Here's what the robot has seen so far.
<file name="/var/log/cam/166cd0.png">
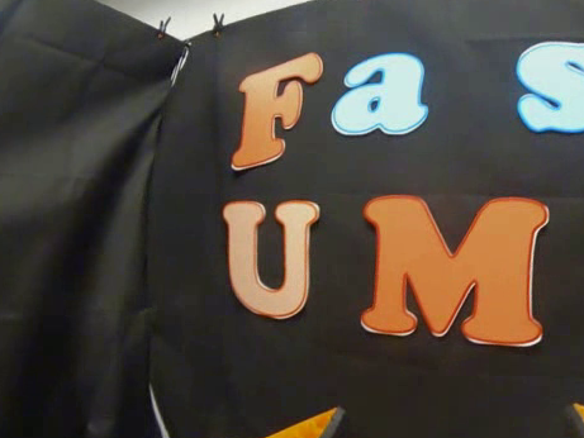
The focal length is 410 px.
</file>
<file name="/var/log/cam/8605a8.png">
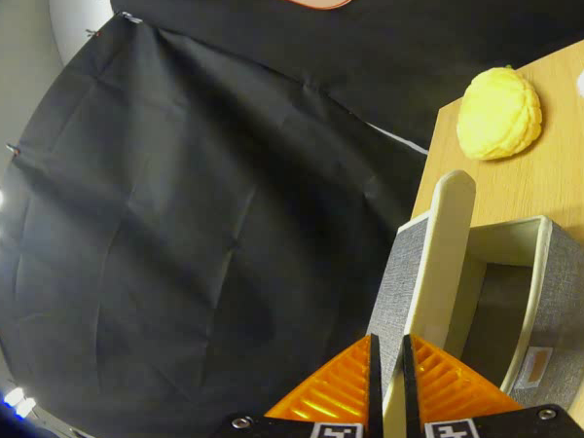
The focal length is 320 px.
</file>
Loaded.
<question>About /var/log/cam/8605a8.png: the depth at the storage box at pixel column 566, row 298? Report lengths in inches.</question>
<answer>6.8 in</answer>
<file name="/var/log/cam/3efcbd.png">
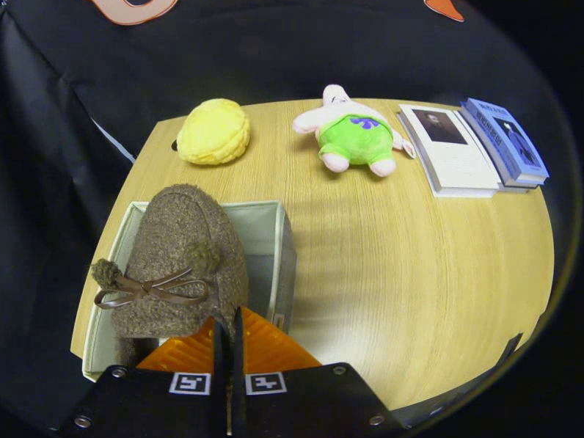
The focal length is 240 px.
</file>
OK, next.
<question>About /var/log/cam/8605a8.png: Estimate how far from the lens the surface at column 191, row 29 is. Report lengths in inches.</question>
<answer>36.8 in</answer>
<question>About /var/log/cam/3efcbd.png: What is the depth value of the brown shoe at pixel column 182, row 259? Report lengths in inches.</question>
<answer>5.0 in</answer>
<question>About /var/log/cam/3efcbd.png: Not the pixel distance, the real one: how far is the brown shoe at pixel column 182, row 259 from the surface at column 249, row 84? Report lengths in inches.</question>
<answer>27.0 in</answer>
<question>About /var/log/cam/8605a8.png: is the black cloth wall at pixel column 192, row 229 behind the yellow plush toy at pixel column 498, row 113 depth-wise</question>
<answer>yes</answer>
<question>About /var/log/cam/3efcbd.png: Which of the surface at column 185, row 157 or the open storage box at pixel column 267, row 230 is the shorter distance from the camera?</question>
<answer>the open storage box at pixel column 267, row 230</answer>
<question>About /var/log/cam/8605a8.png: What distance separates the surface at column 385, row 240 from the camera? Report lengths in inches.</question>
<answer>39.9 in</answer>
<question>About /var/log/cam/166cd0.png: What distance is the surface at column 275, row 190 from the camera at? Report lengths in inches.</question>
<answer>42.3 in</answer>
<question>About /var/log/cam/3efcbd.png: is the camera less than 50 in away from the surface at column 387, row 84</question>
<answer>yes</answer>
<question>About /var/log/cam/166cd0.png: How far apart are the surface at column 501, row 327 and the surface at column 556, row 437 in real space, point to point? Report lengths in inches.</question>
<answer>11.6 in</answer>
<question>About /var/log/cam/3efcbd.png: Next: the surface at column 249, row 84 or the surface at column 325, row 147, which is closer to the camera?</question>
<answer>the surface at column 325, row 147</answer>
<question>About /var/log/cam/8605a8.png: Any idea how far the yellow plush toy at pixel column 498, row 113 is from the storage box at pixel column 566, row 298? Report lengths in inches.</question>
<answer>13.2 in</answer>
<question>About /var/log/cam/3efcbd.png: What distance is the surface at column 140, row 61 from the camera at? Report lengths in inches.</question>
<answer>18.9 in</answer>
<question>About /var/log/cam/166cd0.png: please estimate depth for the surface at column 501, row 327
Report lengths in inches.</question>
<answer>27.1 in</answer>
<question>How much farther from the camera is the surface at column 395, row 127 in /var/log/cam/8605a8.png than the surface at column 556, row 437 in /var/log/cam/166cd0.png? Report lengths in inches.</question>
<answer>18.5 in</answer>
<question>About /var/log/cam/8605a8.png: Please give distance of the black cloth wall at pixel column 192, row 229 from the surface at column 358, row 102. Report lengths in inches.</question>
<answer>28.3 in</answer>
